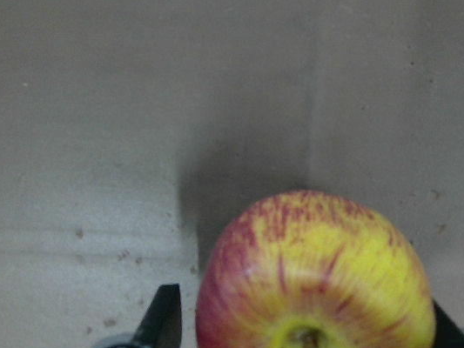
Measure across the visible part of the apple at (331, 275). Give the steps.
Real span ≈ 5.9 cm
Opposite edges: (205, 275), (425, 275)
Span in pixels = 425 - 205 = 220 px
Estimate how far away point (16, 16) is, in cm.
14.0
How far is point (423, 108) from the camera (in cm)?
14.6
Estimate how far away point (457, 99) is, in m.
0.14
